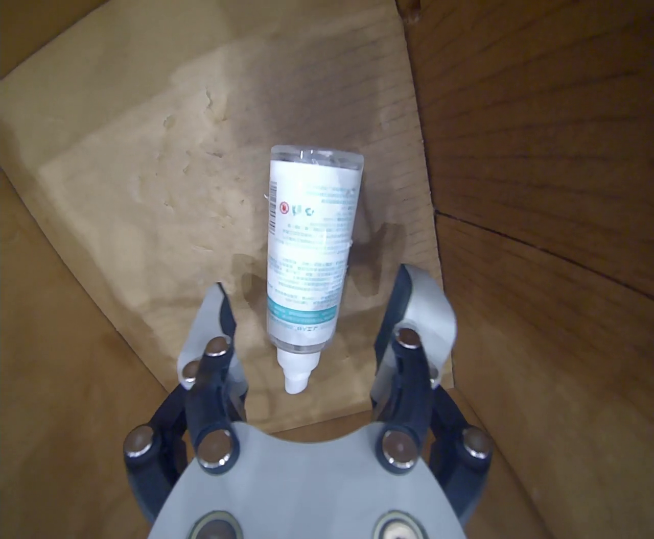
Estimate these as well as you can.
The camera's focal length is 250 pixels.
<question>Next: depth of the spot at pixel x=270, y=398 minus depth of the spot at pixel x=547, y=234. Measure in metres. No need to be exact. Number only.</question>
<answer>0.13</answer>
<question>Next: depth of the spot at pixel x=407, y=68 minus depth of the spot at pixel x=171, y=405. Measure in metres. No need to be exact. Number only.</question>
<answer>0.03</answer>
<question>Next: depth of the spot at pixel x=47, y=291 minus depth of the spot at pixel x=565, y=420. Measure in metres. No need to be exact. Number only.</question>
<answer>0.05</answer>
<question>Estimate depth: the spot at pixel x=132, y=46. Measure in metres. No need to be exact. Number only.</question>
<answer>0.10</answer>
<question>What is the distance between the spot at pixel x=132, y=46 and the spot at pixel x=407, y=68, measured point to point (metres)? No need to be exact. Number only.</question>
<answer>0.13</answer>
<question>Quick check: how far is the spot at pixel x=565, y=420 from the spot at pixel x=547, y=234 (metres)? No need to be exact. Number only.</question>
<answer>0.07</answer>
